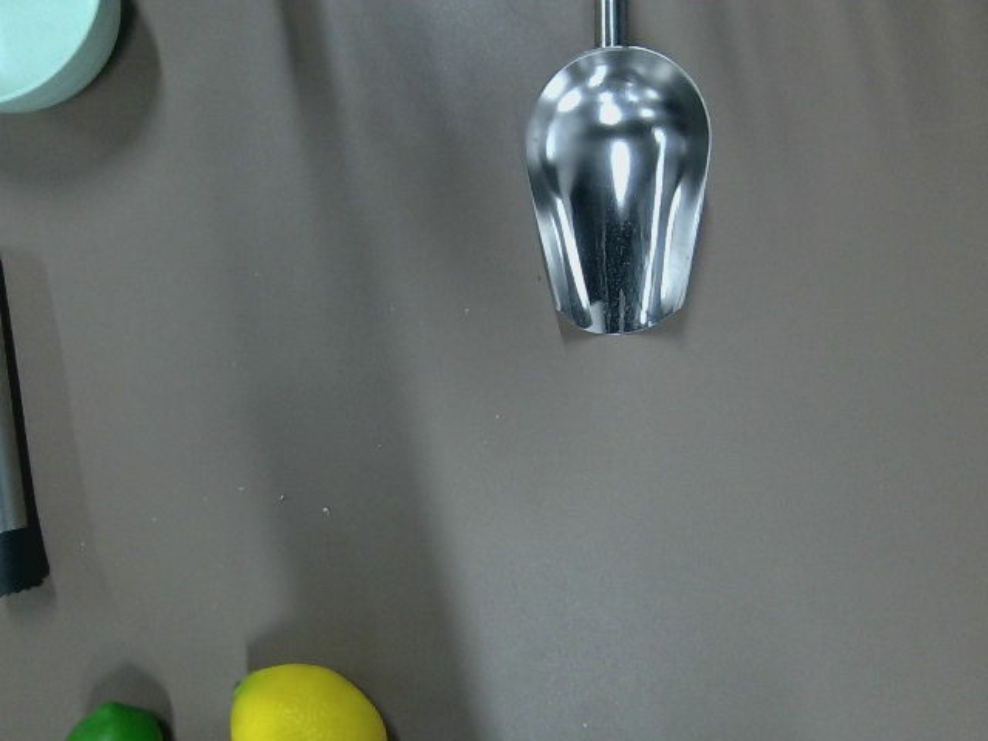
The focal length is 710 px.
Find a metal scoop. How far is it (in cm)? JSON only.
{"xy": [619, 127], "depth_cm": 37.6}
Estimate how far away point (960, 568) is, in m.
0.397
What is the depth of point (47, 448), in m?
0.424
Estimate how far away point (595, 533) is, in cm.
40.8
